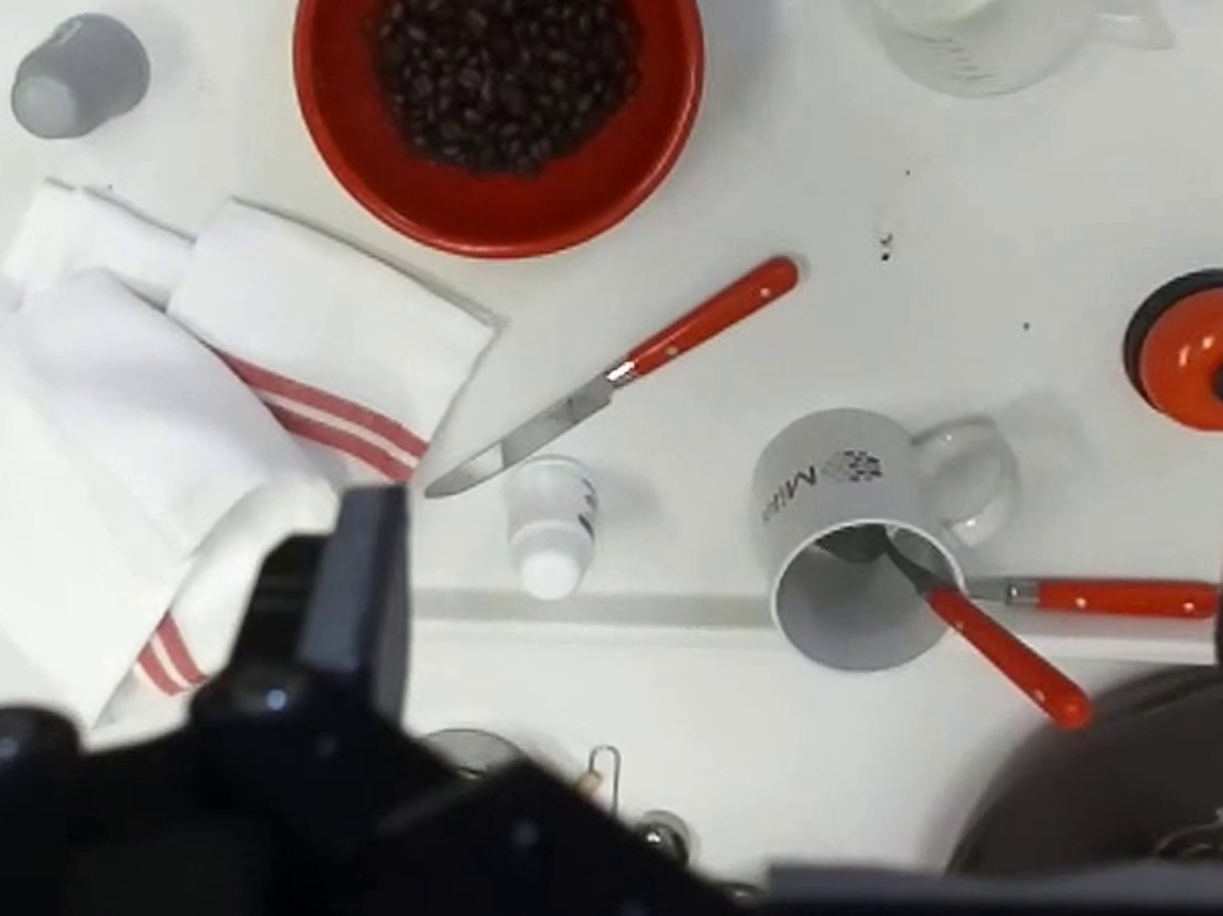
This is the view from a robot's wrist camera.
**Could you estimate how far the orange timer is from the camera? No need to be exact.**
approx. 65 cm

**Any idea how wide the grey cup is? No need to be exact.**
approx. 4 cm

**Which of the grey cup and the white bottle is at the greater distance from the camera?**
the white bottle

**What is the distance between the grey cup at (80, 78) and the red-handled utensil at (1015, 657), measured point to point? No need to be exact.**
approx. 46 cm

